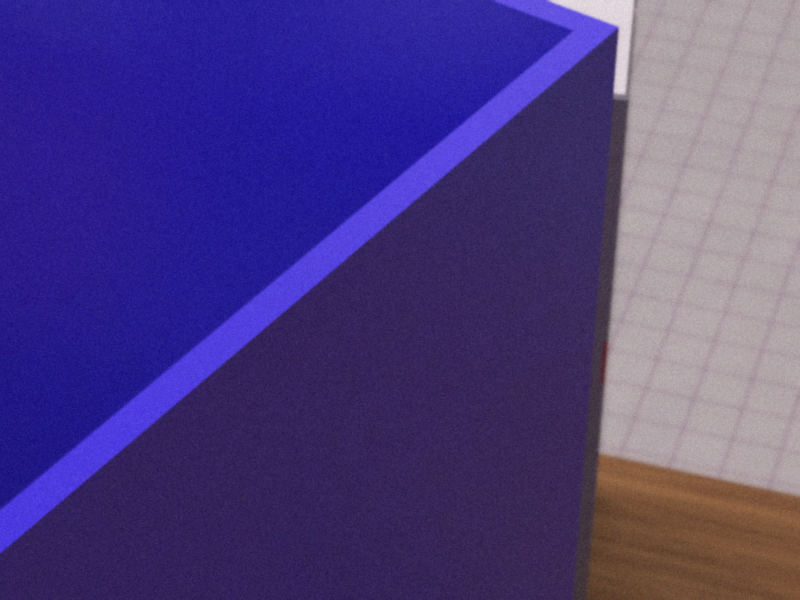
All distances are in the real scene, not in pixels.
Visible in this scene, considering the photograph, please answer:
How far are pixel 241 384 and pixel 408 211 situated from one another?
0.139 ft

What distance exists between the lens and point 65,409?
24.20 inches

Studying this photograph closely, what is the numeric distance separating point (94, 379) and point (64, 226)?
37 mm

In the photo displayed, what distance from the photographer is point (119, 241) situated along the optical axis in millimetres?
577

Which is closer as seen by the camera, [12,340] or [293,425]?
[293,425]

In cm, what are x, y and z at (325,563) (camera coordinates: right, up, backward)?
(-1.2, -4.1, -46.4)

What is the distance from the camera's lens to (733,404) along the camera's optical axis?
6.765 ft

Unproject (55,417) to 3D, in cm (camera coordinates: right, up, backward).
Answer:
(-7.2, -2.5, -61.8)

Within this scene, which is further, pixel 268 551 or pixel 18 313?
pixel 18 313

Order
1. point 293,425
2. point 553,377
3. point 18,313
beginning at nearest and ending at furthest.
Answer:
point 293,425, point 553,377, point 18,313

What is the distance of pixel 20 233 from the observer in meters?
0.59

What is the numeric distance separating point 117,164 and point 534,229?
11.2 centimetres

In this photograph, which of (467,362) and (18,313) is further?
(18,313)

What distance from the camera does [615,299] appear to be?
2154mm

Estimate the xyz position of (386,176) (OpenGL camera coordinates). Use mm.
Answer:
(-2, 22, -525)

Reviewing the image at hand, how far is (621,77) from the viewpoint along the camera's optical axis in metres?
0.59

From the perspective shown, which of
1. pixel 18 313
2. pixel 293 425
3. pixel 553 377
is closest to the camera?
pixel 293 425

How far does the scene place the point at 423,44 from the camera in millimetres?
503

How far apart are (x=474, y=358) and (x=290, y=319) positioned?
0.216 ft

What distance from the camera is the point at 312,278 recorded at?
42.8 centimetres

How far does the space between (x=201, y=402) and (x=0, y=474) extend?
238 millimetres

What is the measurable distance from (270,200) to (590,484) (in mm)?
131

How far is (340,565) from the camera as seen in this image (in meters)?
0.47
